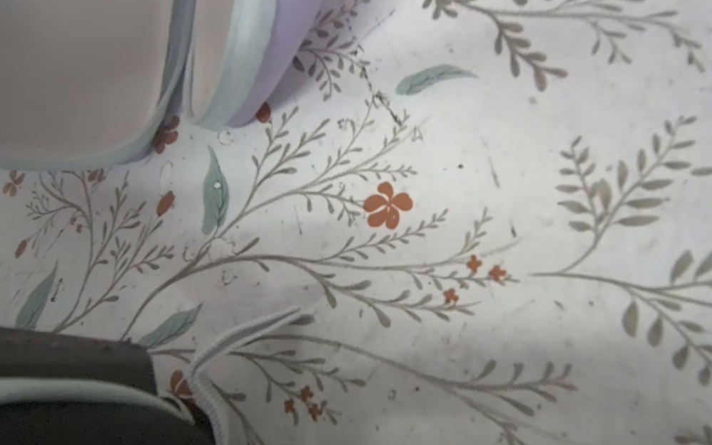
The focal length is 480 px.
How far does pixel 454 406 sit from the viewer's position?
0.117m

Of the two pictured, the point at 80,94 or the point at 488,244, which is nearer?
the point at 488,244

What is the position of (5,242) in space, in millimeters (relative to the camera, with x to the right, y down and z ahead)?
(-157, 9, 224)

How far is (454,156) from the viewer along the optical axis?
0.449ft

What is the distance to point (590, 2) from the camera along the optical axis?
0.433 ft

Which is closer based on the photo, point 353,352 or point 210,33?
point 353,352

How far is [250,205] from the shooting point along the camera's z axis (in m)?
0.166

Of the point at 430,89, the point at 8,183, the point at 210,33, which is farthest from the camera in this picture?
the point at 8,183

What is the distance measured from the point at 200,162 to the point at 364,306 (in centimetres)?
8.7

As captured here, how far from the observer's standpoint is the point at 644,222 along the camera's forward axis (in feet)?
0.359

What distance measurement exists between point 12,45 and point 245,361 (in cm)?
14.9

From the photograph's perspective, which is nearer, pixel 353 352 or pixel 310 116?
pixel 353 352

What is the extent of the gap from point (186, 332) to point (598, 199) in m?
0.132

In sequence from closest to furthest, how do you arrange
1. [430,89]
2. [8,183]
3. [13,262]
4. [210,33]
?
1. [430,89]
2. [210,33]
3. [13,262]
4. [8,183]

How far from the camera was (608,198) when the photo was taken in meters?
0.115

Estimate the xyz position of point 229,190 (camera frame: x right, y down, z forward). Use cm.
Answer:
(-4.4, -1.0, 17.2)

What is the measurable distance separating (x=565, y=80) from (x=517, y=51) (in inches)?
0.67

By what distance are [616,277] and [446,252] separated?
4.2cm

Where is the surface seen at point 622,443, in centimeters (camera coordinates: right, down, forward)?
(5.8, 4.5, 9.8)

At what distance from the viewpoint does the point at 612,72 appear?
124mm

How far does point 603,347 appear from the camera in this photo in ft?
0.346

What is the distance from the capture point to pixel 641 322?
0.340ft
